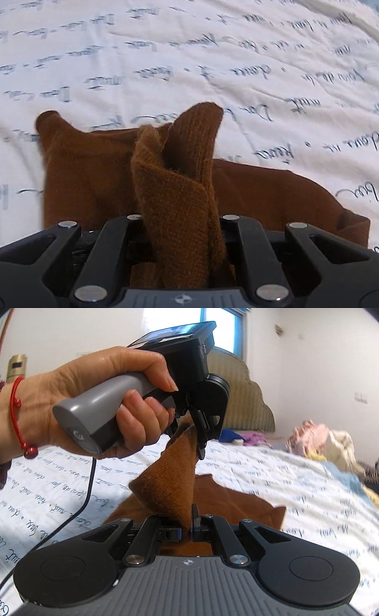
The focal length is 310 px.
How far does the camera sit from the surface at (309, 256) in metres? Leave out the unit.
0.075

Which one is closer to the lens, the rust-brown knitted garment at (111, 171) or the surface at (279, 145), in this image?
rust-brown knitted garment at (111, 171)

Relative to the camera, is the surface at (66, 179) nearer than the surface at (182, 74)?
Yes

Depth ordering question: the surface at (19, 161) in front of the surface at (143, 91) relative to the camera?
Yes

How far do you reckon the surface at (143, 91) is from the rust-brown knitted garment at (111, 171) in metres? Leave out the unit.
0.117

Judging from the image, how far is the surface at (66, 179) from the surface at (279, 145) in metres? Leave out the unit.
0.214

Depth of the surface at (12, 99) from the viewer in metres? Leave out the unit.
0.319

